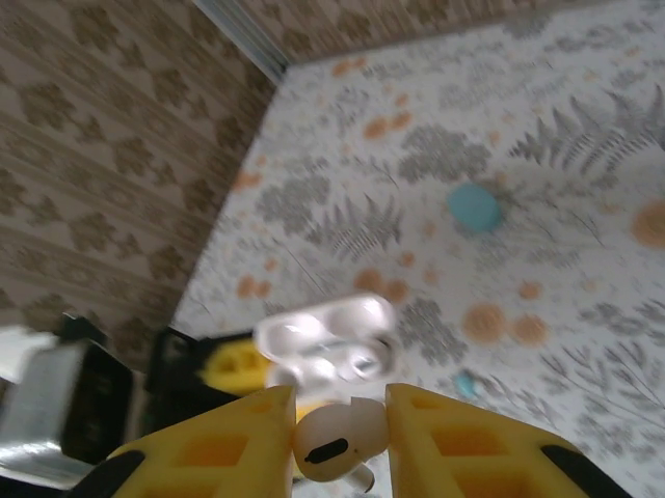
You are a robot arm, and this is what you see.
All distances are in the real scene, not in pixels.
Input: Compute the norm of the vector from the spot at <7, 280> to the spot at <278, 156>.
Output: 17.5 inches
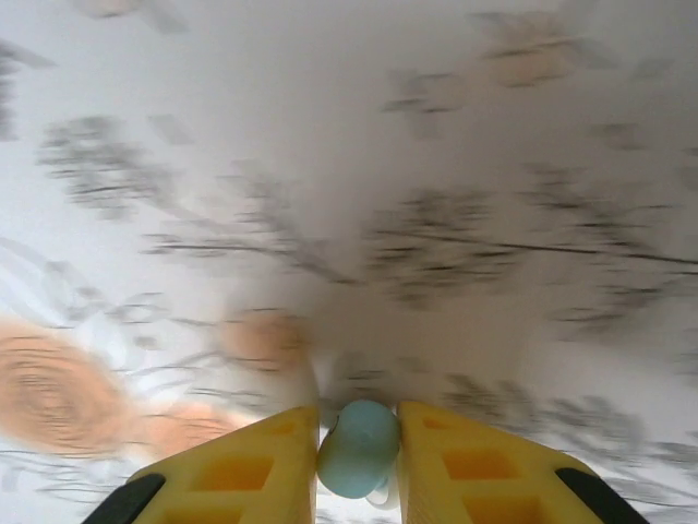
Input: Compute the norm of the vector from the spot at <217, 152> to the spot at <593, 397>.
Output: 3.5 inches
